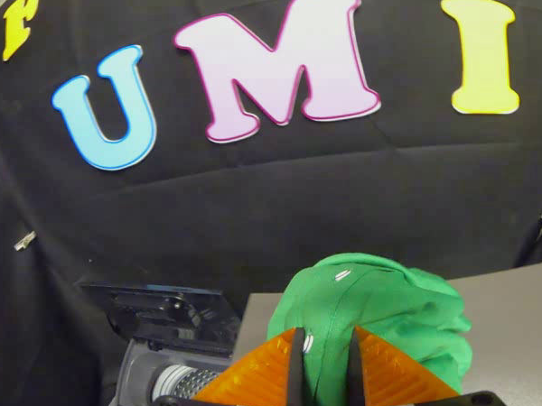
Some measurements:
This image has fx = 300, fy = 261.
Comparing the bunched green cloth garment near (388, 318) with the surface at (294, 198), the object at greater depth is the surface at (294, 198).
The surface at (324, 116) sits 54 cm from the camera.
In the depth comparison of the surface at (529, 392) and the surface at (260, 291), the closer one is the surface at (529, 392).
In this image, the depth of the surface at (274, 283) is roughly 85 cm.
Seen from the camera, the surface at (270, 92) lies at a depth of 53 cm.
